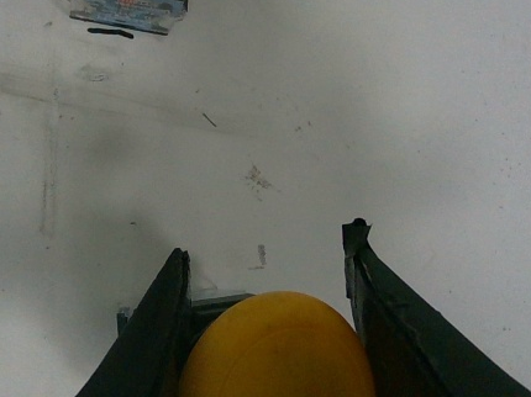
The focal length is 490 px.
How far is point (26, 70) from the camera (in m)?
0.147
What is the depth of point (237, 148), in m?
0.162
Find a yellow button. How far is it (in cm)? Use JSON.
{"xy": [279, 368], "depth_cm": 7.5}
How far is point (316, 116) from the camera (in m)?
0.173
